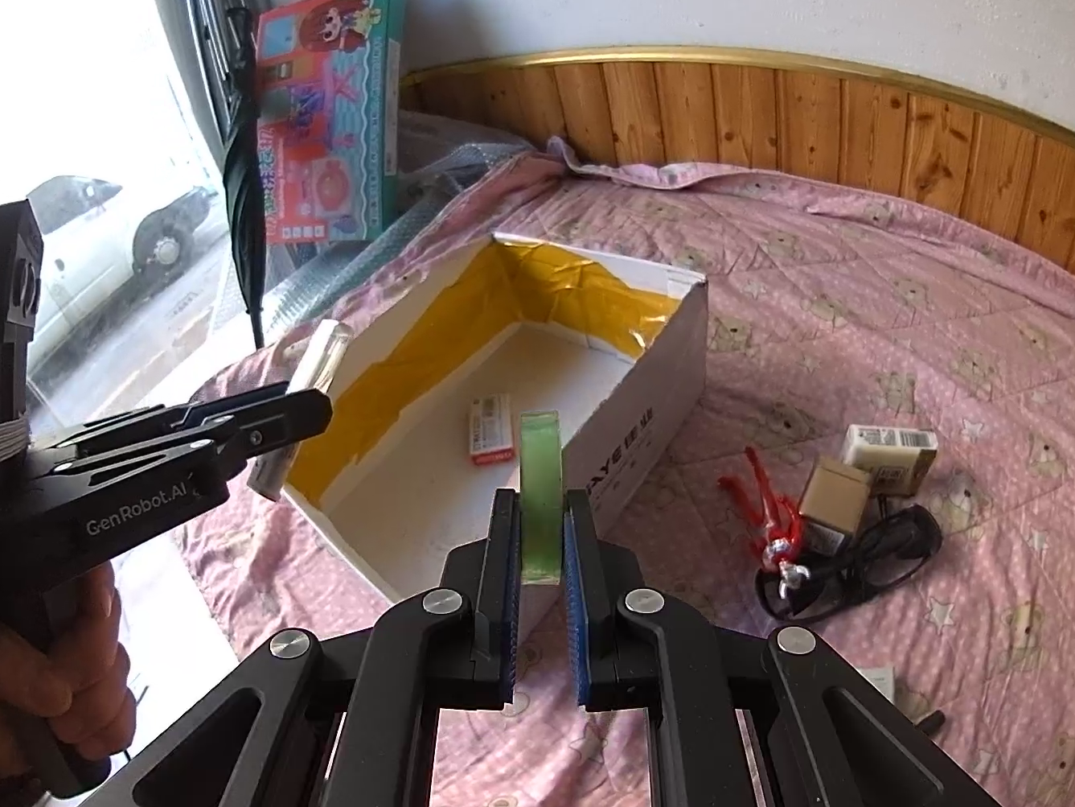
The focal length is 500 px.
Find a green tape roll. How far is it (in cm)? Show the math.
Pixel: (539, 479)
Edges: (540, 412), (543, 584)
Apparent size = √((543 − 540)² + (584 − 412)²) = 172 px
Actual size ≈ 4.4 cm
Depth = focal length × actual size / apparent size = 500 × 4.4 / 172 = 12.8 cm
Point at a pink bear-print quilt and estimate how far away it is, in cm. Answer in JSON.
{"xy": [943, 342], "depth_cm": 39.3}
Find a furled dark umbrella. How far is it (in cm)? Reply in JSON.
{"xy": [244, 165], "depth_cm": 67.2}
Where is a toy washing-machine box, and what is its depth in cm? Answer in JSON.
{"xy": [332, 117], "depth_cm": 72.9}
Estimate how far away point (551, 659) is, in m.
0.292
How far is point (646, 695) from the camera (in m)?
0.067
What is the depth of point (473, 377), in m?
0.508
